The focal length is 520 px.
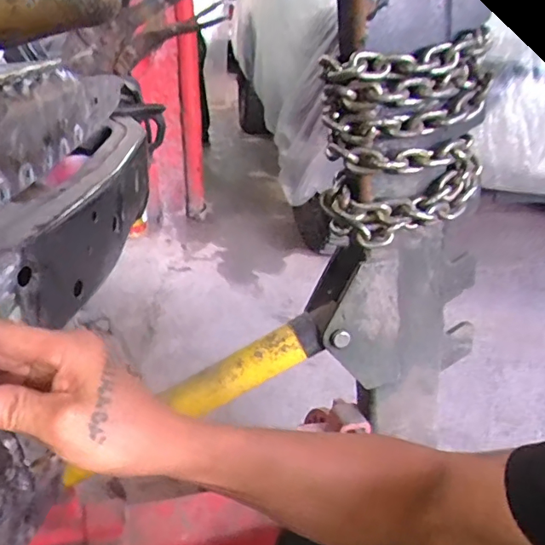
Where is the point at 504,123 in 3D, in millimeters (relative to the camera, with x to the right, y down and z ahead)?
(645, -415, 1434)

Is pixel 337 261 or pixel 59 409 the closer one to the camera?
pixel 59 409

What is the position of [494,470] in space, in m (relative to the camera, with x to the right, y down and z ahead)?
(0.159, 0.141, 0.369)

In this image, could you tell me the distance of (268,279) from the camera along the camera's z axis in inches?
78.79

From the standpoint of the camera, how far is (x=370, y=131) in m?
0.59

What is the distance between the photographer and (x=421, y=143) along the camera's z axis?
63.6 centimetres

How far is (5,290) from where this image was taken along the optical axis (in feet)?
1.38

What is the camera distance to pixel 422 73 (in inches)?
23.05

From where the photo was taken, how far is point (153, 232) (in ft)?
7.62

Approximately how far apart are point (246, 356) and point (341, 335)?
13.1 cm

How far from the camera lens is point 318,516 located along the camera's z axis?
373 mm

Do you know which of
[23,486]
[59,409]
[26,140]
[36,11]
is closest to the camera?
[36,11]

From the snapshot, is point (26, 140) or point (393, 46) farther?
point (393, 46)

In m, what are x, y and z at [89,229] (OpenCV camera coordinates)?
(-0.192, -0.045, 0.544)

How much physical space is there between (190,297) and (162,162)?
2.577ft

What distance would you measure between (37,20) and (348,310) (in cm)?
55.7

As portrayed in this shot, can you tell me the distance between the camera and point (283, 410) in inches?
50.78

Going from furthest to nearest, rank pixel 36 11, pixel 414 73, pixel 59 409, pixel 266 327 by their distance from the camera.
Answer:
1. pixel 266 327
2. pixel 414 73
3. pixel 59 409
4. pixel 36 11

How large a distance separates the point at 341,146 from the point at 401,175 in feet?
0.27

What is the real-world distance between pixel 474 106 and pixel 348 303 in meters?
0.29

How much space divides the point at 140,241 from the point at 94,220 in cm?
170.0

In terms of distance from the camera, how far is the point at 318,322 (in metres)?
0.70

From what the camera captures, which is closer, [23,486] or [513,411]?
[23,486]
